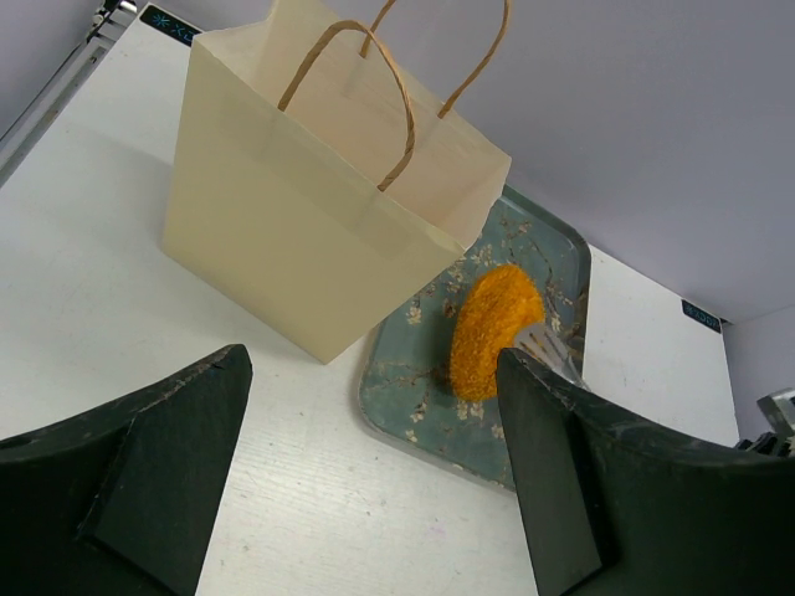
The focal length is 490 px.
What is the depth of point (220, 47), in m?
0.287
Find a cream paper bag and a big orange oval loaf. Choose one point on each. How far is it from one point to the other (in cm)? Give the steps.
Cream paper bag: at (288, 217), depth: about 36.5 cm
Big orange oval loaf: at (503, 303), depth: about 54.5 cm
Difference across the image: about 21.3 cm
Depth difference = 54.5 - 36.5 = 18.0 cm
Straight-line distance = sqrt(difference across the image^2 + depth difference^2) = sqrt(21.3^2 + 18.0^2) = 27.9 cm
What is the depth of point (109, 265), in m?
0.473
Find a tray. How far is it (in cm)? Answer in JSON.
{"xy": [406, 400], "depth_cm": 56.1}
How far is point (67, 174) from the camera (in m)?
0.487
